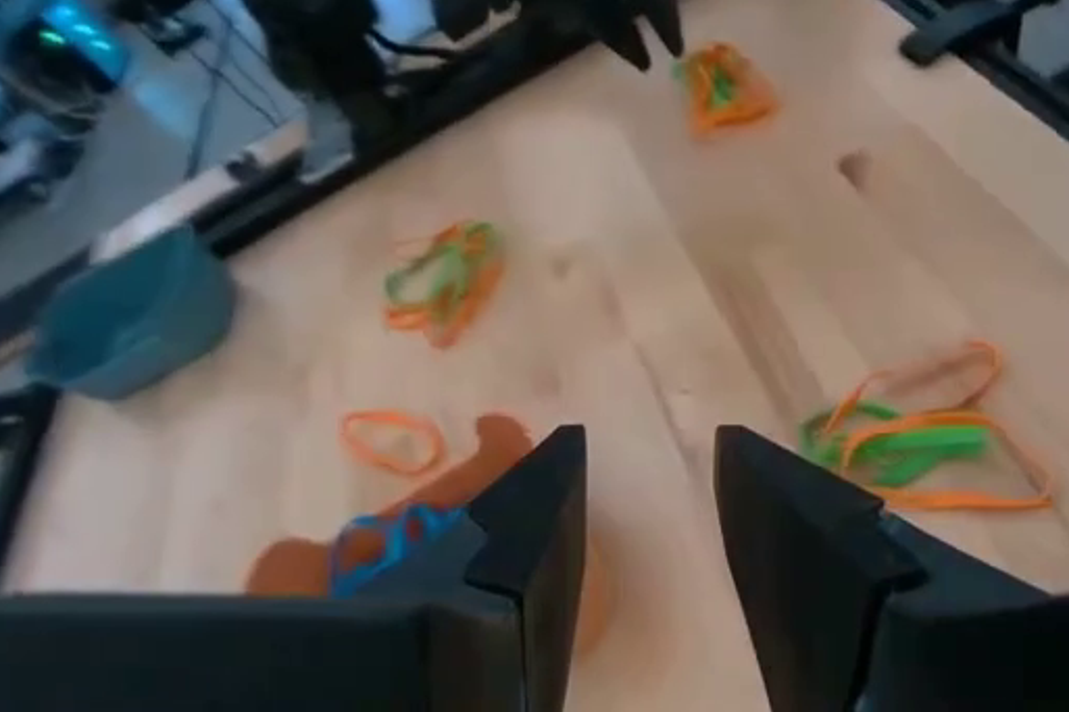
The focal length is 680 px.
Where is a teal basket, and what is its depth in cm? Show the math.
Position in the image: (169, 313)
Endpoints: (28, 373), (227, 274)
Apparent size = sqrt((227 - 28)^2 + (373 - 274)^2) = 222 px
Real size: about 16.4 cm
Distance = focal length * real size / apparent size = 680 * 16.4 / 222 = 50.2 cm
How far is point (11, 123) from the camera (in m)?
3.70
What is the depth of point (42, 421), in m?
0.56
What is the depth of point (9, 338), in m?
2.76
